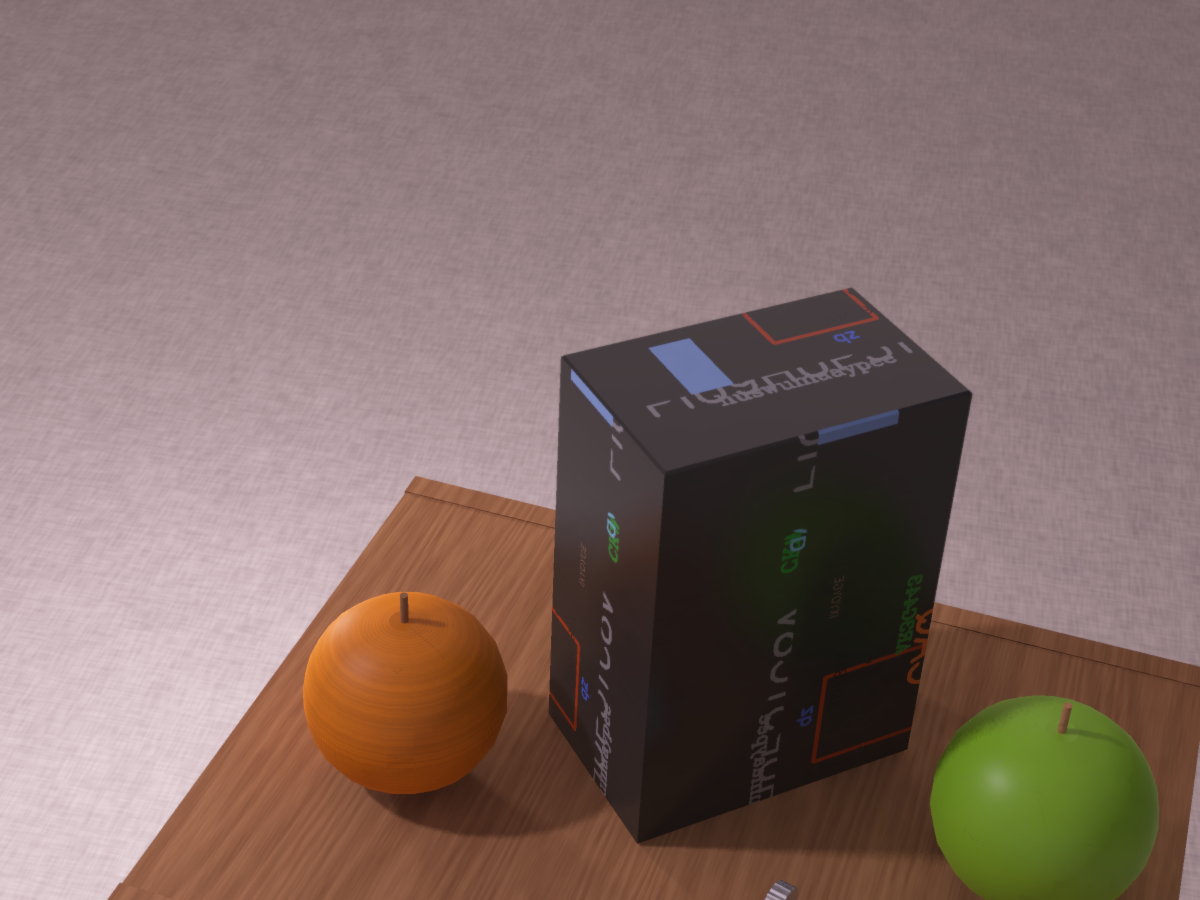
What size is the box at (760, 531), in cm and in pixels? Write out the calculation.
Actual size ≈ 15.7 cm
Edges: (751, 803), (768, 307)
Apparent size = sqrt((768 - 751)^2 + (803 - 307)^2) = 496 px
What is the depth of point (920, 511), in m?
0.58
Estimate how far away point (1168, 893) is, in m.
0.59
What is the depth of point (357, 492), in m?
1.59
